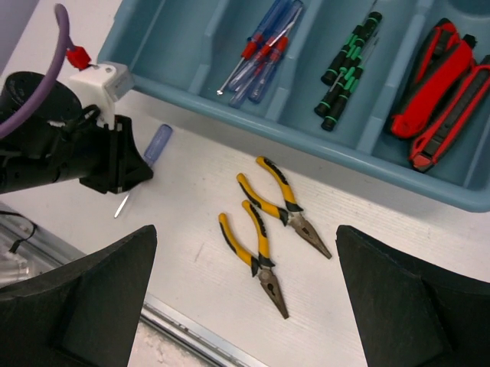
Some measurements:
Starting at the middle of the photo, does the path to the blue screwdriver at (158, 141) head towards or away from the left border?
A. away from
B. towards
B

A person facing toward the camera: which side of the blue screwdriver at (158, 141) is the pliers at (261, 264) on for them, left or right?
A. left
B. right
A

